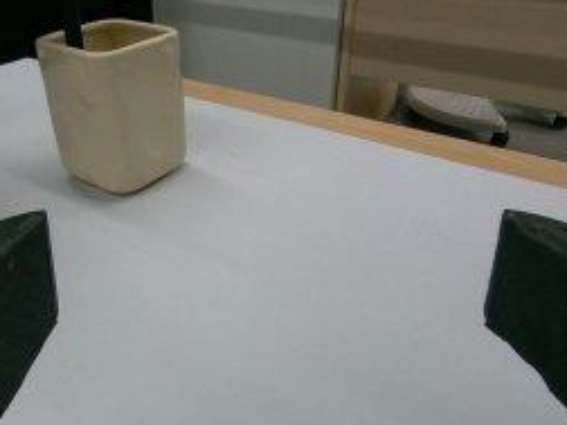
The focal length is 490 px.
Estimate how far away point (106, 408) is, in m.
0.210
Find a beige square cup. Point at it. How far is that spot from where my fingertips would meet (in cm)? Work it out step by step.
Where the fingertips would meet: at (266, 237), depth ≈ 11.2 cm
Beige square cup: at (115, 79), depth ≈ 30.9 cm
Ahead = object depth − fingertip depth = 30.9 − 11.2 = 19.7 cm
Right of the fingertips ≈ -8.0 cm
Down from the fingertips ≈ -8.5 cm
Total distance = √(ahead² + right² + down²) = √(19.7² + (-8.0)² + (-8.5)²) = 22.9 cm
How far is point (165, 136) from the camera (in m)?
0.359
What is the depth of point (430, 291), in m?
0.269
